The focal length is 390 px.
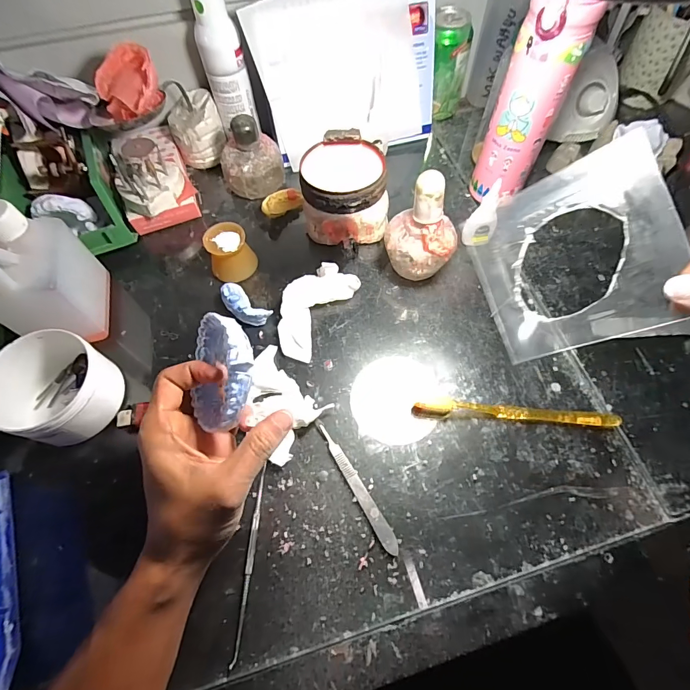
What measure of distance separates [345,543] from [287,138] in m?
0.47

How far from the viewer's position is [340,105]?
47.8 cm

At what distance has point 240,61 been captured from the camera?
446mm

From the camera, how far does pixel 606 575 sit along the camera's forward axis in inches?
12.12

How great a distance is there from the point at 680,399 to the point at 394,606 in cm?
33.0

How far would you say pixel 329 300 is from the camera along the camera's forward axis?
41.9 cm

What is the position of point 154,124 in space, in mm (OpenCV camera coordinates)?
(-252, -293, 513)

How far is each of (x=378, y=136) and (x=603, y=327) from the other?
0.35m

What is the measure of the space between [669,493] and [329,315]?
0.35 m

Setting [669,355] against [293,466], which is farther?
[669,355]

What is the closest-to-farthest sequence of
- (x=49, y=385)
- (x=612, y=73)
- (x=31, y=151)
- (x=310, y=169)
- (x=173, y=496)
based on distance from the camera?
(x=173, y=496) → (x=310, y=169) → (x=49, y=385) → (x=31, y=151) → (x=612, y=73)

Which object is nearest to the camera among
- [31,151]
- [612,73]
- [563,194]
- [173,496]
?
[173,496]

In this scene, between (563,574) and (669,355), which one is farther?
(669,355)

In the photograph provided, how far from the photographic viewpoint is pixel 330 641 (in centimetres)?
29.1

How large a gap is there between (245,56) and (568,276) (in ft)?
1.47

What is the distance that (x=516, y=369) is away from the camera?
38.9 cm

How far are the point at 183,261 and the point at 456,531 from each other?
463mm

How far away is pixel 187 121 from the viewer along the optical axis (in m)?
0.48

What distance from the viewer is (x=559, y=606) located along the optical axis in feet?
0.98

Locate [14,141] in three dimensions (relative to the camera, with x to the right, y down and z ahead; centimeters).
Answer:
(-34.7, -21.4, 40.6)

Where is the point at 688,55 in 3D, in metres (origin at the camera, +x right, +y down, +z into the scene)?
(0.443, -0.374, 0.498)

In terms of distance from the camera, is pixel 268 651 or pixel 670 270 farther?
pixel 268 651

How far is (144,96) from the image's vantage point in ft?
1.28
